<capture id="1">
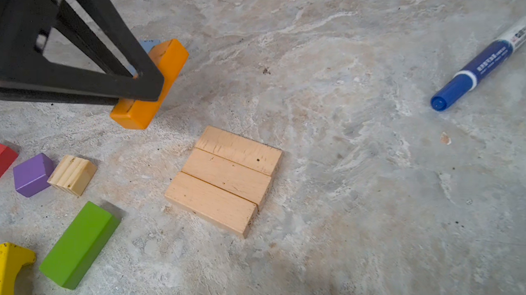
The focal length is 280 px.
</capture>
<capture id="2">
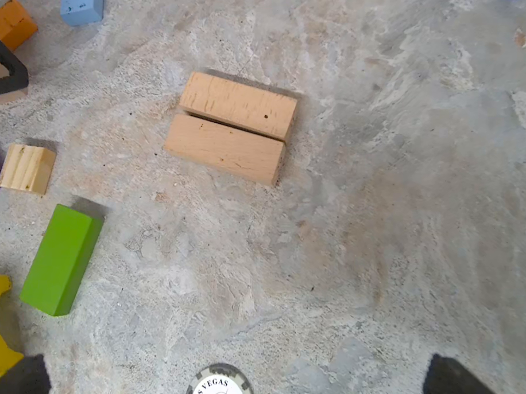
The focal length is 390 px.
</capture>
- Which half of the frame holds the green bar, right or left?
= left
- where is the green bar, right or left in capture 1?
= left
